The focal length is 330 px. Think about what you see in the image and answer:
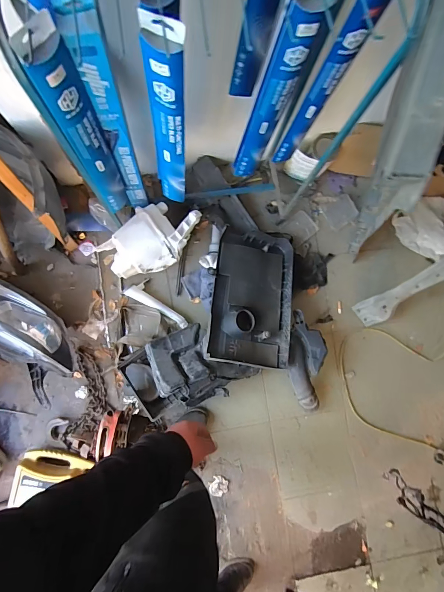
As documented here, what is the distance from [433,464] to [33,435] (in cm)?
154.5

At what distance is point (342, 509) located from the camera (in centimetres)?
125.3

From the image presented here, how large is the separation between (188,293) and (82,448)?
0.662m

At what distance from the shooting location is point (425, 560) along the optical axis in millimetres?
1242

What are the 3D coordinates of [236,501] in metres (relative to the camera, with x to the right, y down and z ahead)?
(0.054, 0.787, 1.207)

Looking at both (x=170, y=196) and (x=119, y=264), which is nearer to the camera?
(x=170, y=196)

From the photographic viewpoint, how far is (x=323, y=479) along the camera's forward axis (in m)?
1.260

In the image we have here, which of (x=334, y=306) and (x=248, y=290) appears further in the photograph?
(x=334, y=306)

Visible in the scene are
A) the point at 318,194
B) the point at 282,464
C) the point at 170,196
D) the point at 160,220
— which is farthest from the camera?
the point at 318,194

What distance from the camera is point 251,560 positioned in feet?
3.862

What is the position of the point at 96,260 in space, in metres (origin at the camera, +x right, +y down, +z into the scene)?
(-0.474, -0.129, 1.263)

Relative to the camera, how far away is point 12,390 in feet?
3.860

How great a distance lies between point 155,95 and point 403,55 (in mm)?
395

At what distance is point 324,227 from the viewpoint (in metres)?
1.356

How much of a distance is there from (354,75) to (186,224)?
2.130 feet

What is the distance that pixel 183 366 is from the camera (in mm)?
1102

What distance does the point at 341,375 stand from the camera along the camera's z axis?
1299 mm

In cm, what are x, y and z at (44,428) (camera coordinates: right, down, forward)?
(-65.0, 48.5, 116.4)

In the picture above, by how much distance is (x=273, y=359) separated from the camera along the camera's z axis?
114.0 centimetres

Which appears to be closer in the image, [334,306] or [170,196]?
[170,196]

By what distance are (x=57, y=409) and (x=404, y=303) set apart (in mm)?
1393

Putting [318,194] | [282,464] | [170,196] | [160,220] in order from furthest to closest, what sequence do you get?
[318,194] → [282,464] → [160,220] → [170,196]

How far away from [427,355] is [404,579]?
2.891 feet
